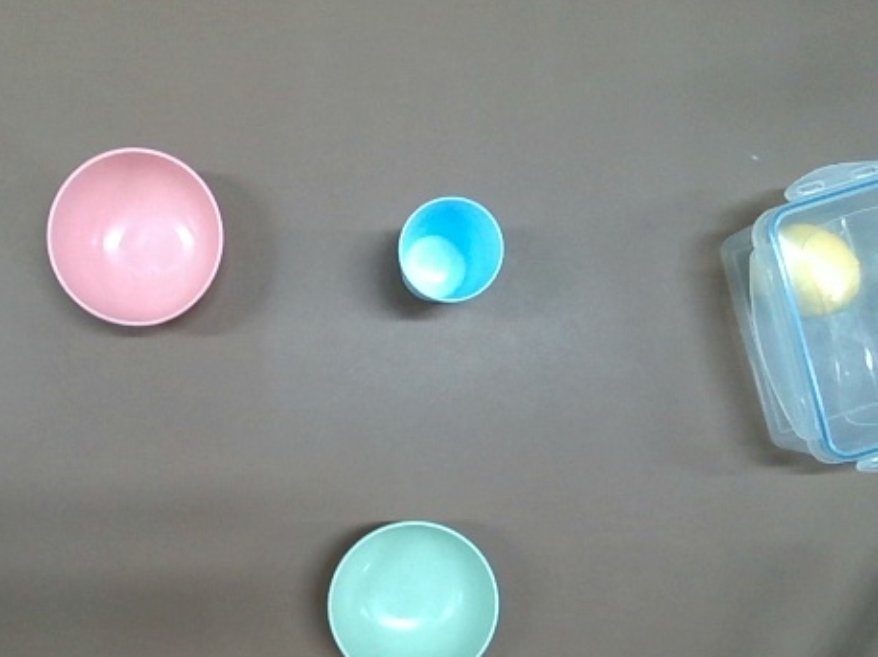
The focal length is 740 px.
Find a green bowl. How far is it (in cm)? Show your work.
Pixel: (413, 606)
Opposite edges: (328, 605), (497, 605)
Apparent size = 497 − 328 = 169 px
True size ≈ 13.6 cm
Distance = focal length × true size ÷ apparent size = 740 × 13.6 ÷ 169 = 59.6 cm
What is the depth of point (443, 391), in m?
0.62
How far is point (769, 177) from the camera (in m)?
0.61
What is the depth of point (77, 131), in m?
0.61
